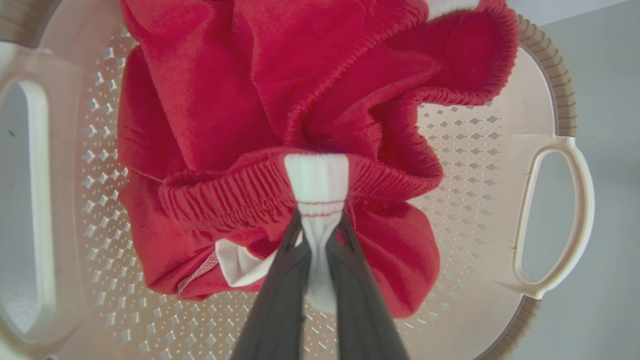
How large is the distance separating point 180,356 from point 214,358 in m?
0.022

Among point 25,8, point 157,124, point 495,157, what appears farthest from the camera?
point 495,157

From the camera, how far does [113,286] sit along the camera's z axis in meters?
0.174

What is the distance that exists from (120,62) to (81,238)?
10.6cm

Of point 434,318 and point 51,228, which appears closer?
point 51,228

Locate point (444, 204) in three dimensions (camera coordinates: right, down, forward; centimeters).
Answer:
(10.0, 1.9, 22.6)

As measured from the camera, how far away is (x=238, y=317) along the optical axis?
0.700ft

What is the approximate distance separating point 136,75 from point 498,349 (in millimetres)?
267

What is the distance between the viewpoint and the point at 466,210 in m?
0.212

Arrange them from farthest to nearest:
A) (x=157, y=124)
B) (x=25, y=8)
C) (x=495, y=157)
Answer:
(x=495, y=157), (x=157, y=124), (x=25, y=8)

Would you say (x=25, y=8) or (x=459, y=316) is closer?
(x=25, y=8)

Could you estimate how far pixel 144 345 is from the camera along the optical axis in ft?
0.578

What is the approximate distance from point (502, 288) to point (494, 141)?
3.99 inches

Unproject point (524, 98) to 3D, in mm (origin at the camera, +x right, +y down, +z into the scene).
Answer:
(124, -49, 163)

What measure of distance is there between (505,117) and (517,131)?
0.48 inches

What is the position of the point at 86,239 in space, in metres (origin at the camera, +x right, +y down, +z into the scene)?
(-0.140, 0.036, 0.163)

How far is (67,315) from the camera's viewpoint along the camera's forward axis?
14.8 cm

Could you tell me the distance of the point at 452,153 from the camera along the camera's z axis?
0.216 m

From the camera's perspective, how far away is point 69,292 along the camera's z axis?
0.151 m

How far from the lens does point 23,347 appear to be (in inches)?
4.81

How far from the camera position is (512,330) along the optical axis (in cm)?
18.2

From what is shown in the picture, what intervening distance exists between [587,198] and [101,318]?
0.930 feet
